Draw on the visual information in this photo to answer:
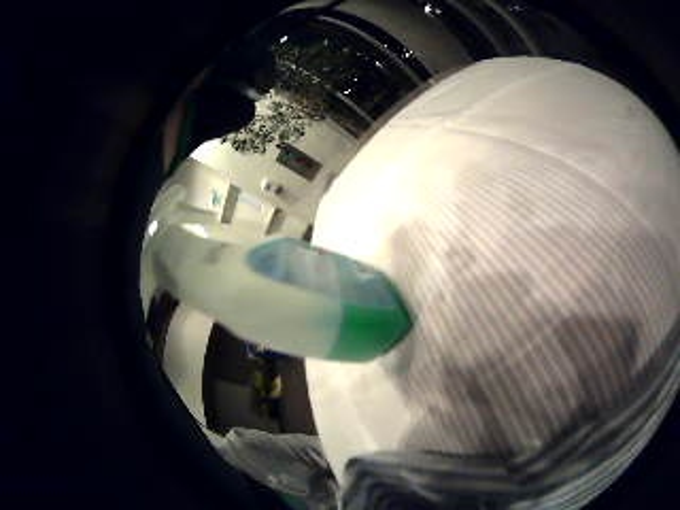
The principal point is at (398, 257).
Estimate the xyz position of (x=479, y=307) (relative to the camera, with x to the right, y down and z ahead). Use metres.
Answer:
(0.044, 0.027, 0.086)

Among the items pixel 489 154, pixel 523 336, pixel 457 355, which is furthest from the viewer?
pixel 489 154

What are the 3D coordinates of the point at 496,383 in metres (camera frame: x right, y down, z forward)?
(0.048, 0.062, 0.061)

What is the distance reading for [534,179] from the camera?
3.32 inches

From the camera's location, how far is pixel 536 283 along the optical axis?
6.9 centimetres

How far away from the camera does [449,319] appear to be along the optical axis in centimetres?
9.4

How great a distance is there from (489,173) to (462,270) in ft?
0.262

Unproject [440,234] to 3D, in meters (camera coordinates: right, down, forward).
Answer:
(0.030, -0.016, 0.122)

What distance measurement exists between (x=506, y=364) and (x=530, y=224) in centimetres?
7.7

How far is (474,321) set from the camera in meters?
0.085

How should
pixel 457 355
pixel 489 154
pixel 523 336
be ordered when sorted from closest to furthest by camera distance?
1. pixel 523 336
2. pixel 457 355
3. pixel 489 154

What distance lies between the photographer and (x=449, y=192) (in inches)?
5.17

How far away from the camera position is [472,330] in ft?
0.273

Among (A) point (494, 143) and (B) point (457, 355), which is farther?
(A) point (494, 143)

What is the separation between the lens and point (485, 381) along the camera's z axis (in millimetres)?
65

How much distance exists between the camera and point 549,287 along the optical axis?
63mm

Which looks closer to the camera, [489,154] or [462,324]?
[462,324]

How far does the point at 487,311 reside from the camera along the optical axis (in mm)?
82

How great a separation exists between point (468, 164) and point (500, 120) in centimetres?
7.6

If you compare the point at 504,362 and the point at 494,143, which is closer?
the point at 504,362

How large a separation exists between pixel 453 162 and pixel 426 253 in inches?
3.63

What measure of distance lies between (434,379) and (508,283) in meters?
0.069

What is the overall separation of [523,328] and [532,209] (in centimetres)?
6.8
